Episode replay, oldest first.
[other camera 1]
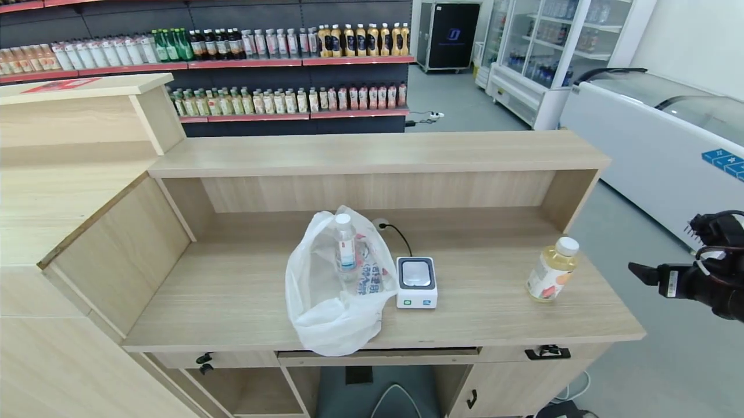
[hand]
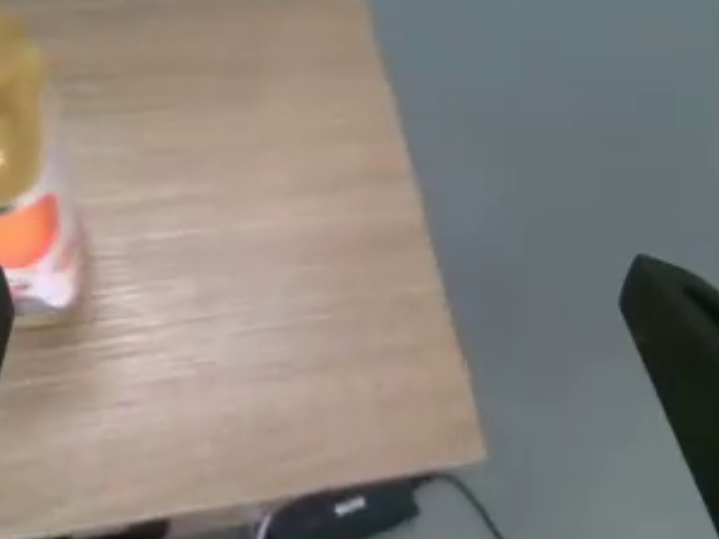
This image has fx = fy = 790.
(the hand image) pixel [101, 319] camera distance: 32.3 centimetres.
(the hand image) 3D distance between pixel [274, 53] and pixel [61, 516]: 24.3 centimetres.
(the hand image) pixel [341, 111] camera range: 39.9 centimetres.
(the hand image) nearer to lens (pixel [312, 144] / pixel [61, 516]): Pixel [61, 516].
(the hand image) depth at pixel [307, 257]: 36.5 centimetres.
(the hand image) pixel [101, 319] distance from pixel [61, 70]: 12.3 centimetres.
